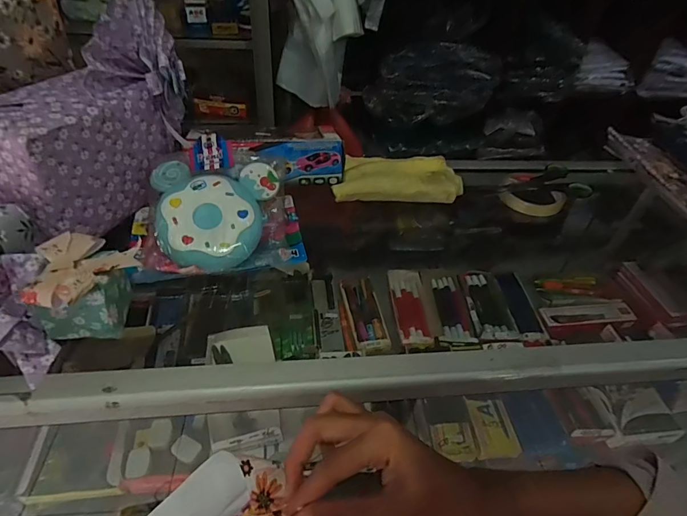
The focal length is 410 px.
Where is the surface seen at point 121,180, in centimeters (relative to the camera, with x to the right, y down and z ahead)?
(-24.7, -8.7, 45.5)

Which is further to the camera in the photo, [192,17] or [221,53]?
[221,53]

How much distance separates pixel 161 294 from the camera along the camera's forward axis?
26.50 inches

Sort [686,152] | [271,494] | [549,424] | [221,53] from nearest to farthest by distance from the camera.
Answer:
[271,494] → [549,424] → [686,152] → [221,53]

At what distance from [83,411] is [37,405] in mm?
33

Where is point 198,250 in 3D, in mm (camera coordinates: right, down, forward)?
(-145, -8, 408)

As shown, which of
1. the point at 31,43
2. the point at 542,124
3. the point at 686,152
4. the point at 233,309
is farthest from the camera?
the point at 542,124

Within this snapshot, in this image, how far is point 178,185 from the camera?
0.436 meters

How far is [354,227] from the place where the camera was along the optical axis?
164.1 centimetres

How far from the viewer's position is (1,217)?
0.357 m

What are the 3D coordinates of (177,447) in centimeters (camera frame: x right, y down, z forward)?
(-19.4, 22.1, 47.5)

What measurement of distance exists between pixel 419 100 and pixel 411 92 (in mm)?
35

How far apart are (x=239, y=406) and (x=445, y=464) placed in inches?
7.00

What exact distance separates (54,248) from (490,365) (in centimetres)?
39.9

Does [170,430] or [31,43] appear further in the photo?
[170,430]

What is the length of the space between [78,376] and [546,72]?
1.309 metres

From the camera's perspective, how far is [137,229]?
0.475 meters

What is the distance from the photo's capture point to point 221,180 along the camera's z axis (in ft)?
1.426

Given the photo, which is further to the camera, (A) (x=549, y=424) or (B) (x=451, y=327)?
(B) (x=451, y=327)

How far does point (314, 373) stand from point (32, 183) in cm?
31.1

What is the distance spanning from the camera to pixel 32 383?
1.076ft

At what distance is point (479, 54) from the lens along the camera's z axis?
1139 mm

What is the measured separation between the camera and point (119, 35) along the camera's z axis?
419 millimetres
